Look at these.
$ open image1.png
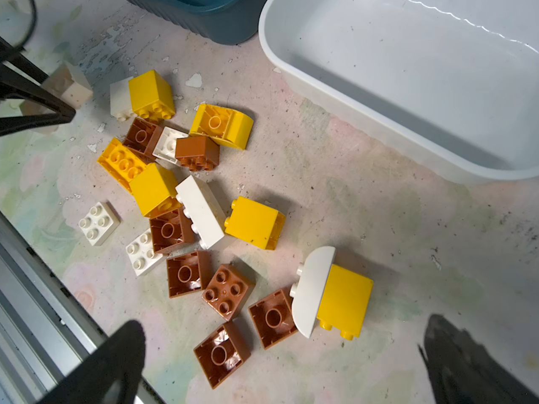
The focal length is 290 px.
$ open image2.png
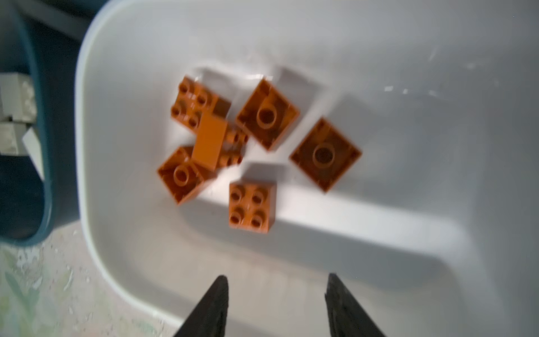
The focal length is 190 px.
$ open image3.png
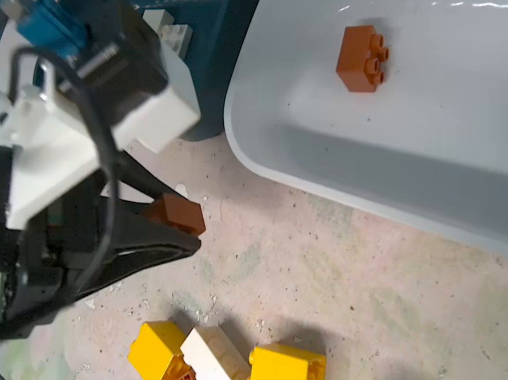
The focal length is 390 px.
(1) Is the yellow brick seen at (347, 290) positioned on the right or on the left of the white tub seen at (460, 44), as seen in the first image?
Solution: Left.
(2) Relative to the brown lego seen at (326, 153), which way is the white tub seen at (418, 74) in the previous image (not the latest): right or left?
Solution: Right.
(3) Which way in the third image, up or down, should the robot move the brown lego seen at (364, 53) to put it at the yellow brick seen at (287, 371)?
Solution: Down.
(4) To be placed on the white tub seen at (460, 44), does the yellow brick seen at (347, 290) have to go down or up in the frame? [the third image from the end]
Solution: Up.
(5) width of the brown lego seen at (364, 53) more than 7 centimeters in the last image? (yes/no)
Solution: No.
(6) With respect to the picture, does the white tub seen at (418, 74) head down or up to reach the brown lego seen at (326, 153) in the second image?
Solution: Down.
